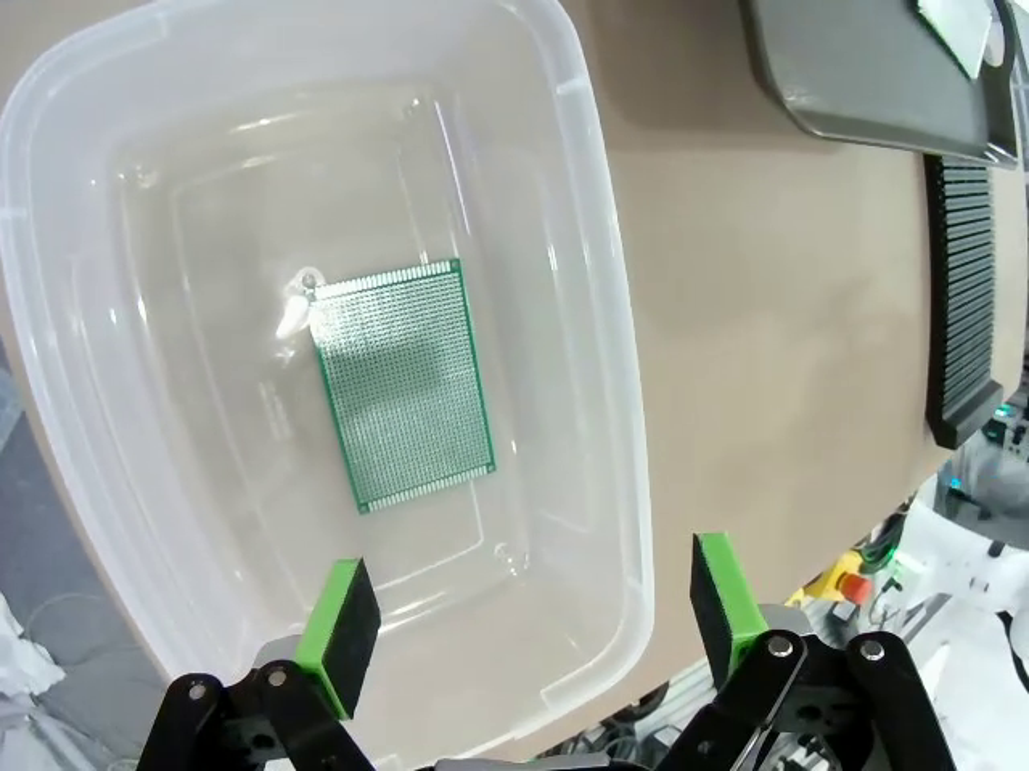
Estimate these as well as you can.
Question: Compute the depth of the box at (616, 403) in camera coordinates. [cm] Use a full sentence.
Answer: The estimated depth of the box at (616, 403) from the camera is 25 centimetres.

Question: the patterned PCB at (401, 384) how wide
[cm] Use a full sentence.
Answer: The width across the patterned PCB at (401, 384) works out to 8 centimetres.

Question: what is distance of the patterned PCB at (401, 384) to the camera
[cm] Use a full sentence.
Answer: From where the picture was taken, the patterned PCB at (401, 384) is about 30 centimetres away.

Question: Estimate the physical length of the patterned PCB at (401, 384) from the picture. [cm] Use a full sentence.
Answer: In the real world, the longest dimension of the patterned PCB at (401, 384) is about 12 centimetres.

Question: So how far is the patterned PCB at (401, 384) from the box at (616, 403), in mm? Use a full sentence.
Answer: The vector from the patterned PCB at (401, 384) to the box at (616, 403) has a length of 113 millimetres.

